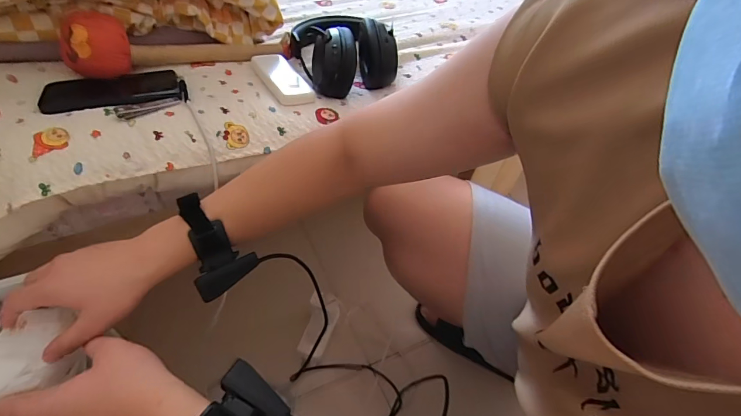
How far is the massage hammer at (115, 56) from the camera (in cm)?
58.3
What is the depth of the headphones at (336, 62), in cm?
62.5
